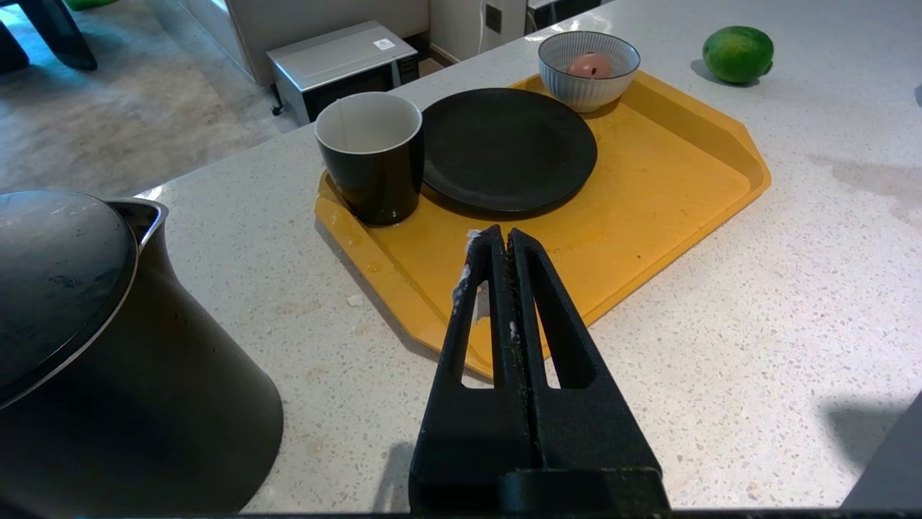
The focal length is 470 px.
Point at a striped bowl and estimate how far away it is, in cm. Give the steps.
Location: (584, 92)
Opposite edges: (539, 71), (635, 71)
Size in the image = 635 - 539 = 96 px
Actual size: about 11.4 cm
Depth = focal length * actual size / size in the image = 470 * 11.4 / 96 = 55.8 cm
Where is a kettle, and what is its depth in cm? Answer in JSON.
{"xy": [142, 402], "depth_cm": 21.0}
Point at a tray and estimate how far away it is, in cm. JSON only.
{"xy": [680, 174], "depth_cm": 50.0}
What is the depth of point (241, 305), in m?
0.401
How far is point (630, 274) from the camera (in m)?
0.415
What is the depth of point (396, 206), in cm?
43.2
